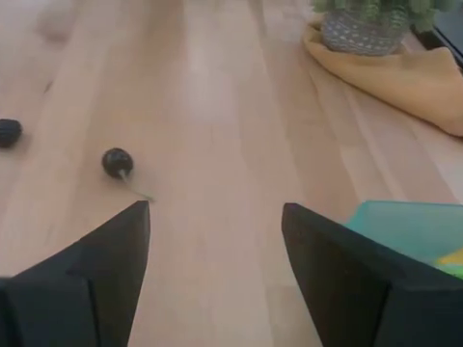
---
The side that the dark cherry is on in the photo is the left.
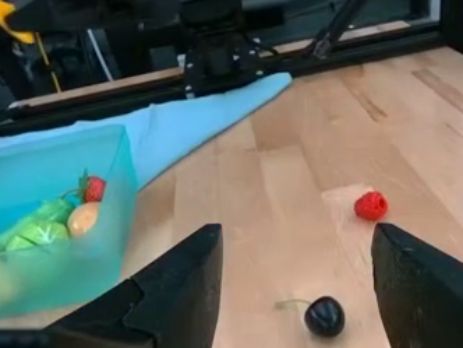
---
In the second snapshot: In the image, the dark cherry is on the right.
